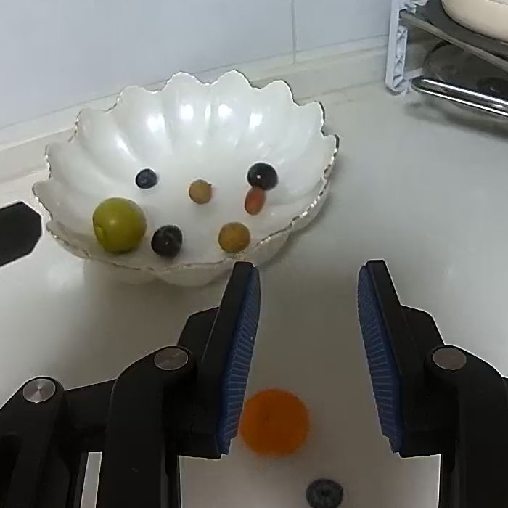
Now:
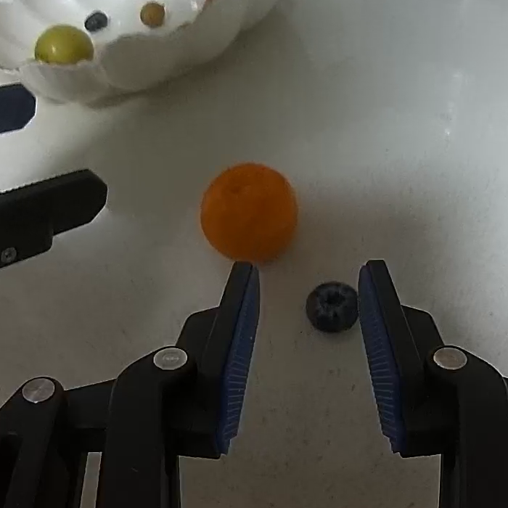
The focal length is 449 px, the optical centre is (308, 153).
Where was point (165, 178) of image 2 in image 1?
hidden
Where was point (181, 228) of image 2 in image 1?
hidden
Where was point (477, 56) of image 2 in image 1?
[473, 285]
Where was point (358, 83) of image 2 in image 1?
hidden
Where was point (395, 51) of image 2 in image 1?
[405, 274]
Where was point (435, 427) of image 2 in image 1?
on the gripper
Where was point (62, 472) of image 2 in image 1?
on the gripper
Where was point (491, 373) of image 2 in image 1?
on the gripper
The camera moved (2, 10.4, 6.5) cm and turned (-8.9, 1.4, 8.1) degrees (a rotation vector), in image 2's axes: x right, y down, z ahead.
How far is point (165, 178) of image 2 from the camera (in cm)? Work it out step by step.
Match in image 1: hidden, so can't triangulate
Estimated depth ≈ 24.9 cm
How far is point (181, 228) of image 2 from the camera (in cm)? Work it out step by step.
Match in image 1: hidden, so can't triangulate
Estimated depth ≈ 22.4 cm
